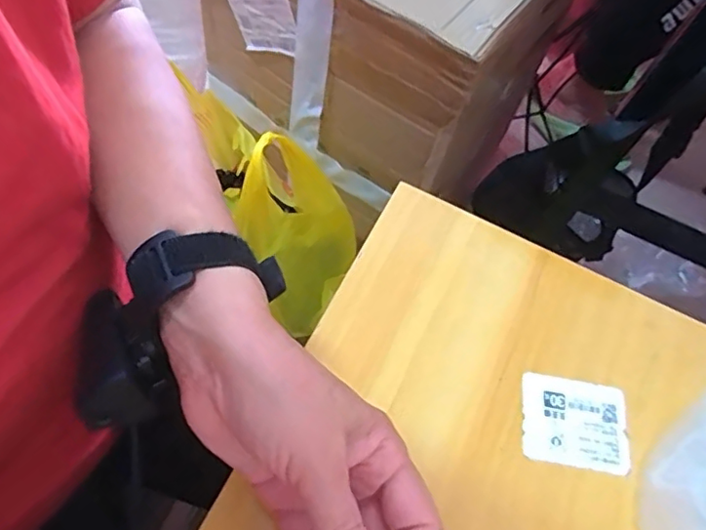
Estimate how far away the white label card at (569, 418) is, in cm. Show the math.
Edges: (521, 424), (627, 424)
Real size ~ 6.0 cm
Size in pixels = 627 - 521 = 106 px
Focal length ~ 590 px
Depth = focal length * real size / size in pixels = 590 * 6.0 / 106 = 33.4 cm
